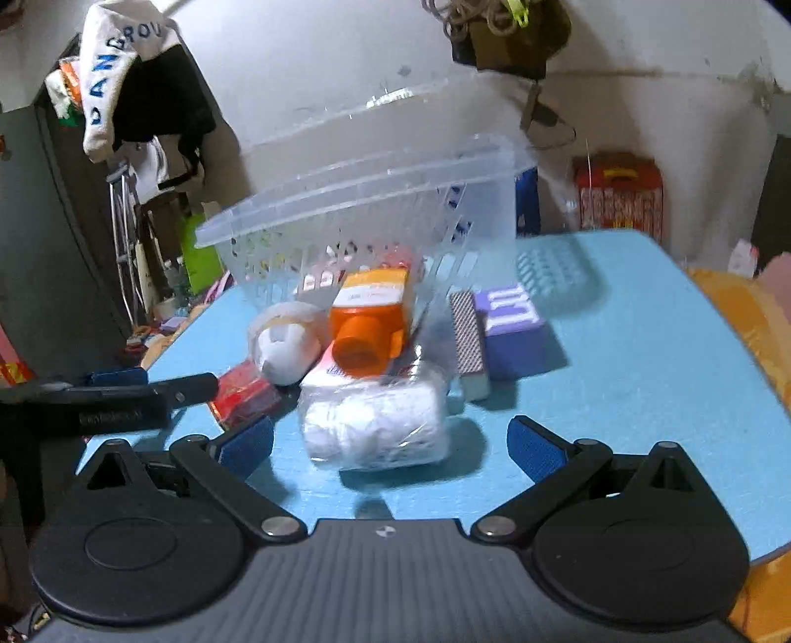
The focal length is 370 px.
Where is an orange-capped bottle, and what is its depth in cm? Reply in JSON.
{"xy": [372, 309], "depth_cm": 21.4}
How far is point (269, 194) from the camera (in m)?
0.391
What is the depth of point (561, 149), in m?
0.827
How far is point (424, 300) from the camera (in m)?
0.279
